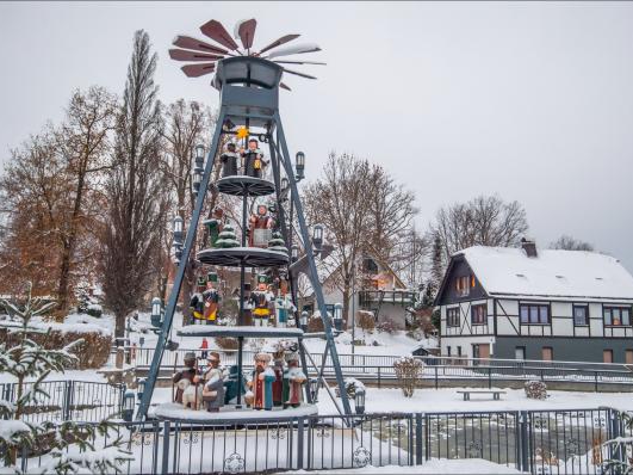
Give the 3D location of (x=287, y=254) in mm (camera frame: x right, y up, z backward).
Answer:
(-593, -360, -11614)

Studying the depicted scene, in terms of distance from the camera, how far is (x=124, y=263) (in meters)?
26.3

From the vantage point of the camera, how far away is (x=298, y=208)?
36.8ft

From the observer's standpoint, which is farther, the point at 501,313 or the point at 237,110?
the point at 501,313

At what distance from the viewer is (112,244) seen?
1041 inches

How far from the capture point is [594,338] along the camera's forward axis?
3435 centimetres

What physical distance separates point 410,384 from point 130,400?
1494cm

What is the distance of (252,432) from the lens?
1077cm

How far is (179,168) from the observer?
35.1 meters

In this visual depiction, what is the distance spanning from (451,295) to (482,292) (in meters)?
4.41

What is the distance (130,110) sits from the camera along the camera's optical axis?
28910mm

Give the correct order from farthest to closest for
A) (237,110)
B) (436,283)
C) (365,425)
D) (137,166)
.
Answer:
1. (436,283)
2. (137,166)
3. (365,425)
4. (237,110)

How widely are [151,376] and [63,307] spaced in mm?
17936

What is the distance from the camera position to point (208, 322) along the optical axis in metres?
11.0

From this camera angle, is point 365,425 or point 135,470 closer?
point 135,470

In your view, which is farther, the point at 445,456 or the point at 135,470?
the point at 445,456

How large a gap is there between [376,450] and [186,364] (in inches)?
155

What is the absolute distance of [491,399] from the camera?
2365 centimetres

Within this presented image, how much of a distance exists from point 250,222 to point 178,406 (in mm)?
3858

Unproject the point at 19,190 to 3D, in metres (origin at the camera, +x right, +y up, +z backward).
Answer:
(-14.60, 2.32, -27.78)

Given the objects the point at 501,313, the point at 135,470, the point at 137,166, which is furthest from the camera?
the point at 501,313

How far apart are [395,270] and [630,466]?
3426cm

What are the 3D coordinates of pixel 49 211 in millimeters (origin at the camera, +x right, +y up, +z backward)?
(-12796, 1229, -27028)
